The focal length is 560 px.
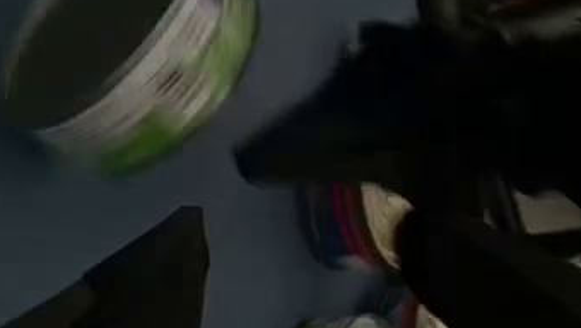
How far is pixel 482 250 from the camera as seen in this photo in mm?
87

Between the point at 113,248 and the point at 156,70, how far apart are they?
0.318 ft

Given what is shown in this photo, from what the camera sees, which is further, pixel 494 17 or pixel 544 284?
pixel 494 17

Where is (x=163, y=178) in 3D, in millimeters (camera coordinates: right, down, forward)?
(-57, 6, 247)

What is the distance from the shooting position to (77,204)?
0.681 feet

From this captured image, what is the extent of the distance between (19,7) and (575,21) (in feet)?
0.67

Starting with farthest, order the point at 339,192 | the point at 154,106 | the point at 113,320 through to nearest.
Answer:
1. the point at 339,192
2. the point at 154,106
3. the point at 113,320

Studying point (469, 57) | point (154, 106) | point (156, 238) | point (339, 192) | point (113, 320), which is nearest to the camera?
point (113, 320)

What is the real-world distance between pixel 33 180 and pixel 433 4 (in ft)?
0.51

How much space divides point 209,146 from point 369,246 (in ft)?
0.34

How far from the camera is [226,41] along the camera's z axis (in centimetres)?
16.2

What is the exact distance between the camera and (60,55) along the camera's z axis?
16.6 centimetres

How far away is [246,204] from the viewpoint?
0.959 ft

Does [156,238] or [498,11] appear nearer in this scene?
[156,238]

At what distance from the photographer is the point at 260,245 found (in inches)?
11.65

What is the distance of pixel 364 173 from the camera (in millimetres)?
197

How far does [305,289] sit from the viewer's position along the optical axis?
1.051 feet

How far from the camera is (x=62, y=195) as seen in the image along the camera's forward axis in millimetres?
203

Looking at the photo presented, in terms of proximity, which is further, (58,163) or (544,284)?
(58,163)

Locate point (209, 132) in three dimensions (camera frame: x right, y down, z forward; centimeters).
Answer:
(-4.1, -1.6, 27.8)

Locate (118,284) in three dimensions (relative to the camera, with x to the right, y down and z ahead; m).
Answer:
(-0.023, 0.016, 0.072)

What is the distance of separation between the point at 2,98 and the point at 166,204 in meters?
0.08

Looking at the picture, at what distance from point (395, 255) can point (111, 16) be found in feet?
0.56
